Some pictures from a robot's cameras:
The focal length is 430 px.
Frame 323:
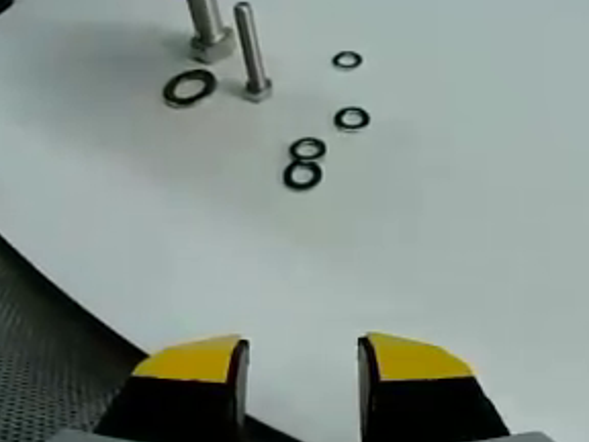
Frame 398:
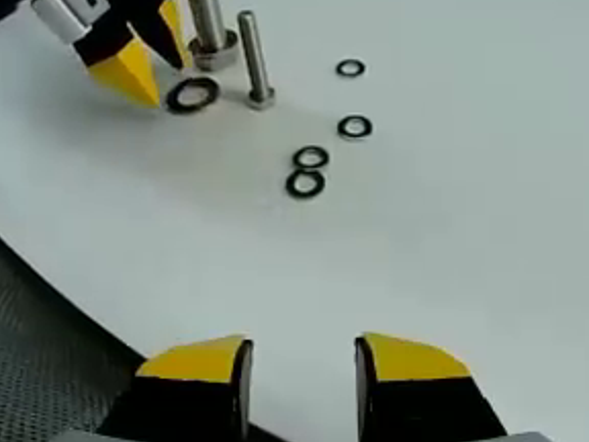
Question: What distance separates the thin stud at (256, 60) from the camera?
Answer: Its depth is about 232 millimetres.

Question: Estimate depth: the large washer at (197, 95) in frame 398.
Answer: Maybe 269 millimetres.

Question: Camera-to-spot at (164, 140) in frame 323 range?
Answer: I'd estimate 242 millimetres.

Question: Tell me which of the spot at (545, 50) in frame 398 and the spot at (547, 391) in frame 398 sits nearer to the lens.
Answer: Should be the spot at (547, 391) in frame 398.

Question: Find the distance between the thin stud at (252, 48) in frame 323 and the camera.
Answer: Depth: 227 millimetres.

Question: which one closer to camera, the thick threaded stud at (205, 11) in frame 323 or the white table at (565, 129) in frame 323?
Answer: The nearer one is the white table.

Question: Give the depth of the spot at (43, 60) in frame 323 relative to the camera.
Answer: Looks like 322 millimetres.

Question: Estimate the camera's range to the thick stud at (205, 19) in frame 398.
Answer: Around 260 millimetres.

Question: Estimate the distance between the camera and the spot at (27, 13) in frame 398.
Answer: Close to 418 millimetres.

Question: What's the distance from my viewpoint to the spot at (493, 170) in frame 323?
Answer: Looks like 204 millimetres.

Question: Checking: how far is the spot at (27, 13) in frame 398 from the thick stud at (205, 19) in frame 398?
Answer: Roughly 337 millimetres.

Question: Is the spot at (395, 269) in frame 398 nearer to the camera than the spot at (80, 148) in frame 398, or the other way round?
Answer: The spot at (395, 269) in frame 398 is closer.

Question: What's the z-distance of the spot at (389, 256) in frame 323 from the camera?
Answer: 185 millimetres from the camera.

